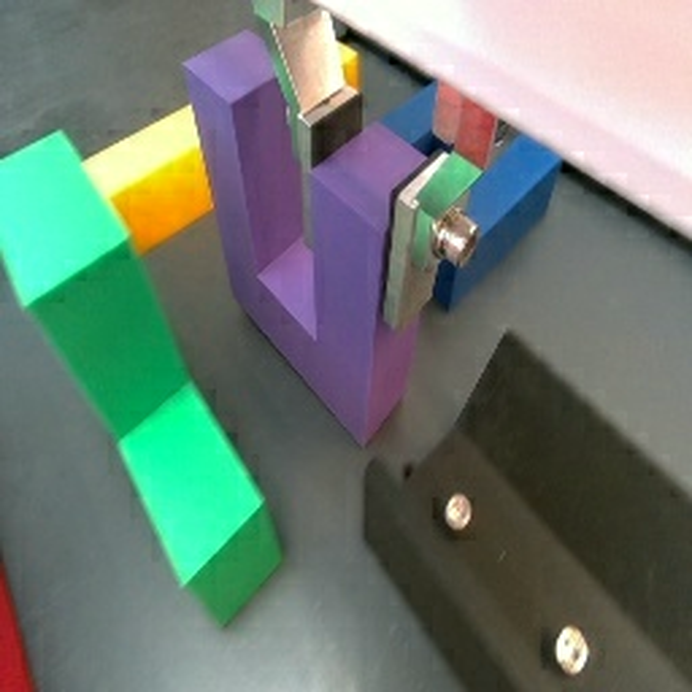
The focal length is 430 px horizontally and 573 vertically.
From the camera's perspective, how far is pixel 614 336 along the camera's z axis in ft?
0.73

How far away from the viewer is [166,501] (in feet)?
0.46

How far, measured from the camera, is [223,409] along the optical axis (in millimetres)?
211

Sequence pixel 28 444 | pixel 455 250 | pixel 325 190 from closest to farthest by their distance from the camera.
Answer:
pixel 455 250, pixel 325 190, pixel 28 444

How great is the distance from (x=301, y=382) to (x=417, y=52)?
0.504ft

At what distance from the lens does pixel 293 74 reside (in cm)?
13.0

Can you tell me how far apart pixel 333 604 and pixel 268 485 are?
49mm

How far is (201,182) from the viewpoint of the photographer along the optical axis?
273mm

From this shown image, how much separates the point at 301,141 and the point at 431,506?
0.12m

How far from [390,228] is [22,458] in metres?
0.19

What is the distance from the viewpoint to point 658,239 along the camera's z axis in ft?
0.84

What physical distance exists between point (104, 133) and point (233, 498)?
26.3 centimetres

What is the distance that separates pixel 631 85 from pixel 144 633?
0.19m

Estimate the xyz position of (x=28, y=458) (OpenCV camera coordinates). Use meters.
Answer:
(-0.149, 0.039, 0.202)

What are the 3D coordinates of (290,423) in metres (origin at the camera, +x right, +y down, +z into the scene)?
(-0.023, 0.027, 0.206)

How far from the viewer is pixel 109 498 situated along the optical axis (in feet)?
0.62

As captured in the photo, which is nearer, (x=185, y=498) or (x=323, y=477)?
(x=185, y=498)

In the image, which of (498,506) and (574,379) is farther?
(574,379)

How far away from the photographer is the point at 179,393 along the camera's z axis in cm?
16.2

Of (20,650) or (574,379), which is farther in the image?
(574,379)

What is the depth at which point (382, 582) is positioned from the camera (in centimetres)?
16.9

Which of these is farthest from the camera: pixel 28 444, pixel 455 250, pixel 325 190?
pixel 28 444

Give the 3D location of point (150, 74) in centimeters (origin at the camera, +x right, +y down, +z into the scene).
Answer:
(-14.2, -15.6, 31.7)
